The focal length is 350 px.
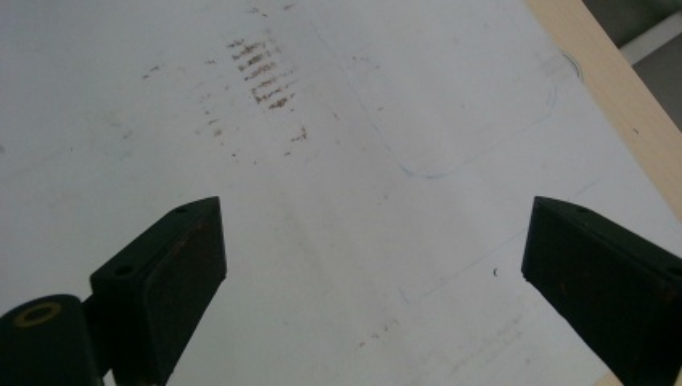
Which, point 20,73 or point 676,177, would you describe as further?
point 676,177

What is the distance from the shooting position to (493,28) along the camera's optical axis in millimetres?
332

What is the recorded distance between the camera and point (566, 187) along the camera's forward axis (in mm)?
302

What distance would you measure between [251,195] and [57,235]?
139 millimetres

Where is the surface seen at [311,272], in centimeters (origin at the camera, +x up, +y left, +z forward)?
(-6.0, 2.2, 26.2)

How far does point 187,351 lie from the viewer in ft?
0.788

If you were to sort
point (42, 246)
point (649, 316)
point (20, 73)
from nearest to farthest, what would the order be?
1. point (649, 316)
2. point (42, 246)
3. point (20, 73)

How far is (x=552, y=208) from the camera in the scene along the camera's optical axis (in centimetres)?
8.7

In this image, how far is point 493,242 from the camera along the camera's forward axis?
0.284m

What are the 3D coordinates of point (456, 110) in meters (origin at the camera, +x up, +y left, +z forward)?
(0.073, -0.102, 0.307)

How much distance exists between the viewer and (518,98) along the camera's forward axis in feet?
1.040

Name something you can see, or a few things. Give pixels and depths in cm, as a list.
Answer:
- smudged white sheet [336,242]: 27.0 cm

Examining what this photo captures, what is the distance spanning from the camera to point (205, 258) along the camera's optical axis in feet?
0.281

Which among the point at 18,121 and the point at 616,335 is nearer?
the point at 616,335

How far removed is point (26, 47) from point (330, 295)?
31.1cm

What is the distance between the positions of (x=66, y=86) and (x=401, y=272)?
11.86 inches

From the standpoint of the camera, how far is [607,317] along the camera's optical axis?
7.2 centimetres

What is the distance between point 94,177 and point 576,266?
0.302 m
